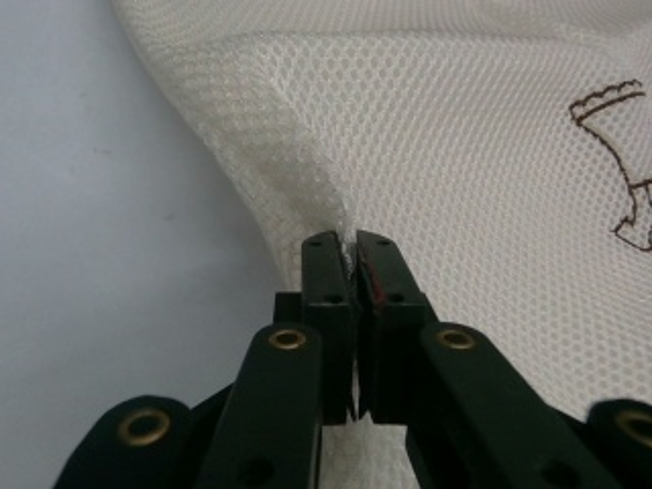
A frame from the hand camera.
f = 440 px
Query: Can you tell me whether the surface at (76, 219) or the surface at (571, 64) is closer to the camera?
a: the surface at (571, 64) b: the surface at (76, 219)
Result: b
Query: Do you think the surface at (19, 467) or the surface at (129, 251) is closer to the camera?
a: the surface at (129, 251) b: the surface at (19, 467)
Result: b
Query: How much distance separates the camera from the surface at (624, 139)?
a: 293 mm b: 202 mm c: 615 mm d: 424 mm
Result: b
